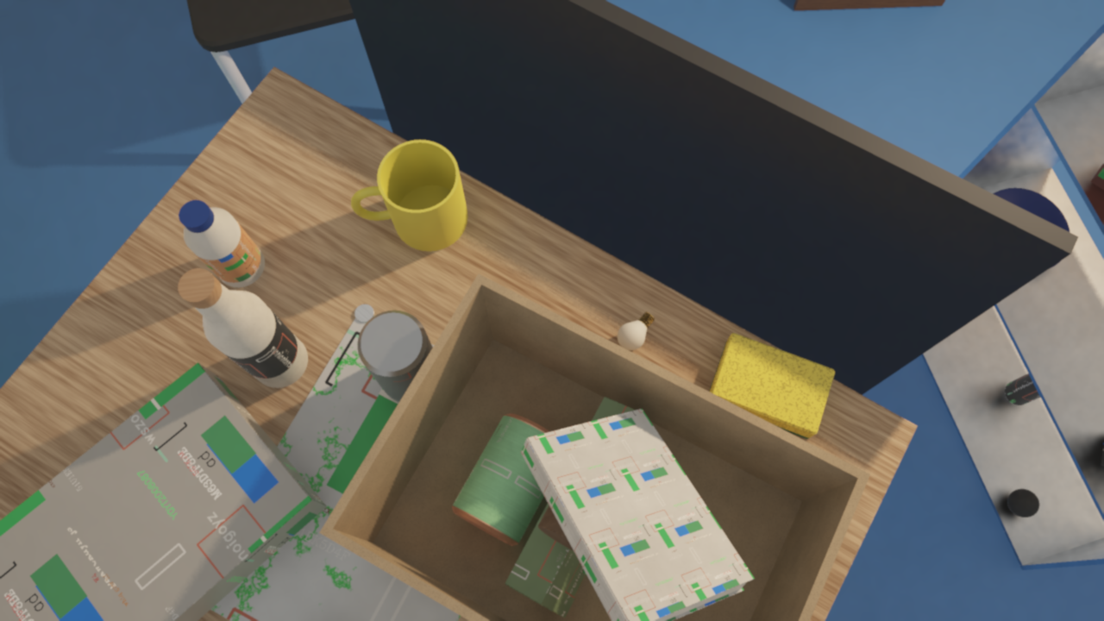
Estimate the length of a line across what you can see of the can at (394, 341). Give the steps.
Real size: about 6.8 cm
Edges: (373, 377), (411, 315)
Size in pixels = sqrt((411 - 373)^2 + (377 - 315)^2) = 73 px
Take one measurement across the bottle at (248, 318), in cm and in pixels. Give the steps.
Real size: about 5.7 cm
Edges: (219, 348), (264, 303)
Size in pixels = sqrt((264 - 219)^2 + (348 - 303)^2) = 64 px
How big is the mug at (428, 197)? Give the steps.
Real size: about 11.1 cm
Edges: (378, 167), (466, 220)
Size in pixels = sqrt((466 - 378)^2 + (220 - 167)^2) = 103 px
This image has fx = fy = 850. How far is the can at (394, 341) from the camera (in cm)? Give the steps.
Distance = focal length * real size / size in pixels = 850 * 6.8 / 73 = 79.2 cm
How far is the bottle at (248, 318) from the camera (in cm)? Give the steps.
Distance = focal length * real size / size in pixels = 850 * 5.7 / 64 = 75.7 cm
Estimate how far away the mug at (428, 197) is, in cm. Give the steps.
Distance = focal length * real size / size in pixels = 850 * 11.1 / 103 = 91.6 cm
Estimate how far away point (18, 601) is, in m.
0.782
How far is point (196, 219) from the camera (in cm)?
82.8
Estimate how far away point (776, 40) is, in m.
2.107
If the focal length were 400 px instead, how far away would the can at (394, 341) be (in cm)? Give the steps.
Distance = focal length * real size / size in pixels = 400 * 6.8 / 73 = 37.3 cm
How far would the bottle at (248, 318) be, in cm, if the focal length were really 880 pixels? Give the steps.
Distance = focal length * real size / size in pixels = 880 * 5.7 / 64 = 78.4 cm
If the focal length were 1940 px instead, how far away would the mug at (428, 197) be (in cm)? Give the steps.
Distance = focal length * real size / size in pixels = 1940 * 11.1 / 103 = 209.1 cm
